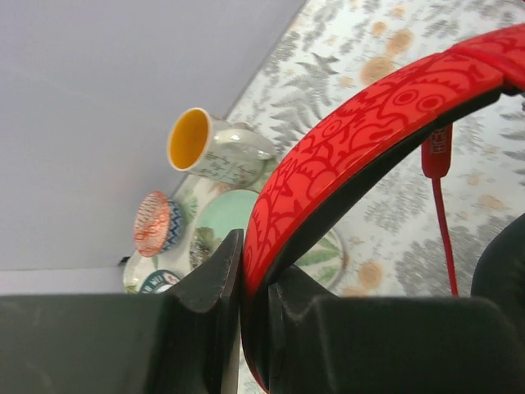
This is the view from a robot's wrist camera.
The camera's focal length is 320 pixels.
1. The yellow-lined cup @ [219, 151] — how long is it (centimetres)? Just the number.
14
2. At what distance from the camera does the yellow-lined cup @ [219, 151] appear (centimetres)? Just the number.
42
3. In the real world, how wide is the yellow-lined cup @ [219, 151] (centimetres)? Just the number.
8
